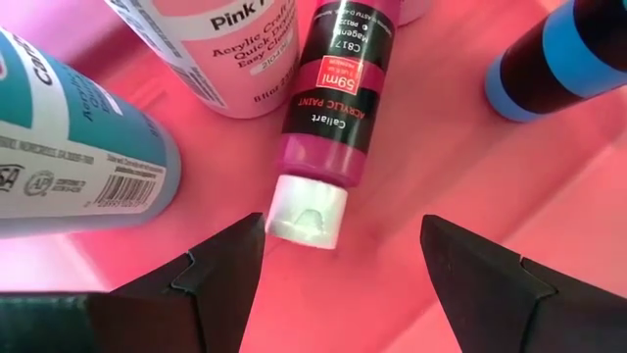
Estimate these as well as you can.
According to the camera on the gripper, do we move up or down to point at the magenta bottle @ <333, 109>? From the wrist cam's viewpoint, getting the tool on the magenta bottle @ <333, 109> means going up.
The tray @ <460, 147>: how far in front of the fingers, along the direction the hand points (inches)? The tray @ <460, 147> lies ahead of the gripper tips, along the gripper axis, by 1.6 inches.
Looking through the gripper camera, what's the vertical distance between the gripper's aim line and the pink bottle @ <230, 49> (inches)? From the hand camera's perspective, the pink bottle @ <230, 49> is offset from the gripper centerline by 2.3 inches up.
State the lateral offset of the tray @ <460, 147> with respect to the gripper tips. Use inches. Centering the tool tip on the tray @ <460, 147> calls for a sideways translation of 2.1 inches to the right.
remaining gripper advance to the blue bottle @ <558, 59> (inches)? The approach-axis offset between the TCP and the blue bottle @ <558, 59> is 0.4 inches.
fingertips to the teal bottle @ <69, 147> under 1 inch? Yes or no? No.
